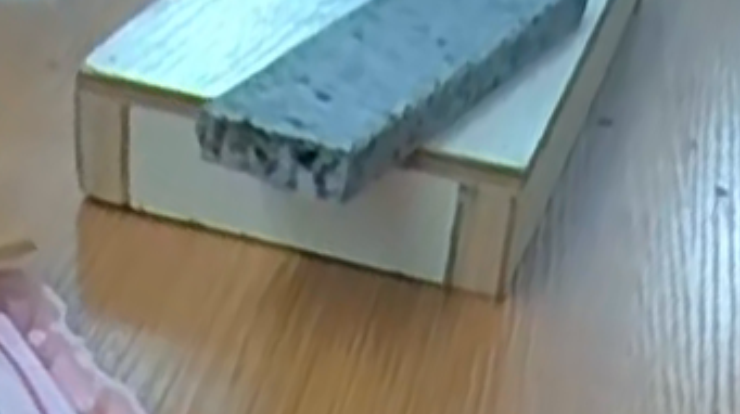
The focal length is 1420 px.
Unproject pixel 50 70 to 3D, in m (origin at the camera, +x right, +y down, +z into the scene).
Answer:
(-0.114, -0.049, 0.509)

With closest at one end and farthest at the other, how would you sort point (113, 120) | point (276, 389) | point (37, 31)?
point (276, 389) < point (113, 120) < point (37, 31)

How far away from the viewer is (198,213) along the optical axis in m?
0.419

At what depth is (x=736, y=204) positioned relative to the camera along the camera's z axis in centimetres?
46.3

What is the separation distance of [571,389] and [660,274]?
0.181 feet

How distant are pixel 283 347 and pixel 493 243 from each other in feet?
0.212

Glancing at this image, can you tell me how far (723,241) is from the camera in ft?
1.447

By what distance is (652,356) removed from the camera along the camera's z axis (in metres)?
0.384

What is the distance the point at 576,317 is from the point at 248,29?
5.43 inches

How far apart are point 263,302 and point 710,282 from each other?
13.0 cm

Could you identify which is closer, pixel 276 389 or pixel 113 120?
pixel 276 389

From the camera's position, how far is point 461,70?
399 millimetres

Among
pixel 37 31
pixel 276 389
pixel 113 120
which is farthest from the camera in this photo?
pixel 37 31

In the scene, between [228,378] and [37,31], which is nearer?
[228,378]

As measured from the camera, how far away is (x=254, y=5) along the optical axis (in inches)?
18.21

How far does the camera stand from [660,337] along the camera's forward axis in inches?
15.36

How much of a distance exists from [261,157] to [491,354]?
0.084 meters

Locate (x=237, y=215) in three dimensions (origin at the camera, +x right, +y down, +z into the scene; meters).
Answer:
(-0.039, 0.003, 0.415)

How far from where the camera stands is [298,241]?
1.359 ft

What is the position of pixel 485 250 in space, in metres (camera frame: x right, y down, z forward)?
(0.032, 0.012, 0.394)

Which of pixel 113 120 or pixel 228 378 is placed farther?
pixel 113 120

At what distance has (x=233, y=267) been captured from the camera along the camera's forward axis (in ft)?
1.367

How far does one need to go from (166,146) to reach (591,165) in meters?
0.150
